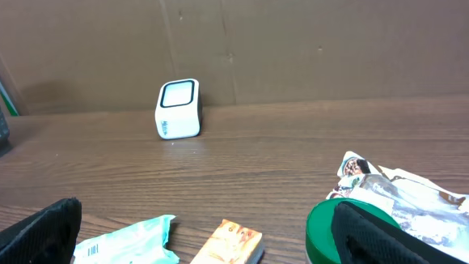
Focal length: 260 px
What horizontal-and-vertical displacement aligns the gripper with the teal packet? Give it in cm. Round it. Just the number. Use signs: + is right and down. -9, +18
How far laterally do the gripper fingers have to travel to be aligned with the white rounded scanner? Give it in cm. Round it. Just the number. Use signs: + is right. -6
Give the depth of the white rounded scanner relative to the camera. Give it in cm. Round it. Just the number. 53
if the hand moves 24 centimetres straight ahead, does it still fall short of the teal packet No.
